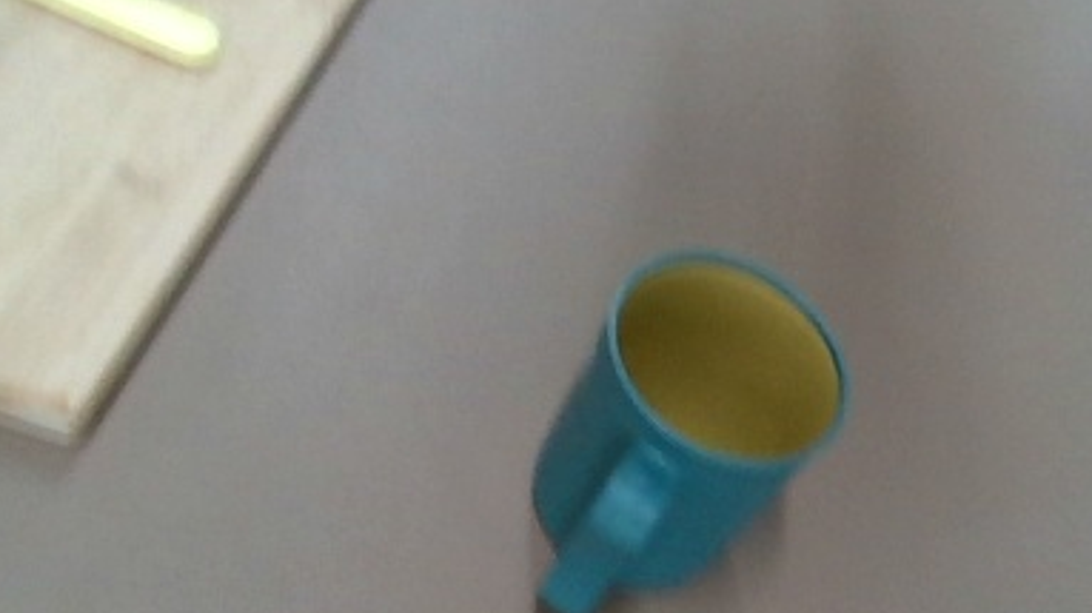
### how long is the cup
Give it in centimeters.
Approx. 12.0 centimetres.

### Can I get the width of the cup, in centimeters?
Approx. 7.1 centimetres.

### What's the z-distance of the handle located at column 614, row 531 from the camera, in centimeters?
Approx. 31.8 centimetres.

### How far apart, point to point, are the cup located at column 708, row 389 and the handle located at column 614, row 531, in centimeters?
Approx. 8.1 centimetres.

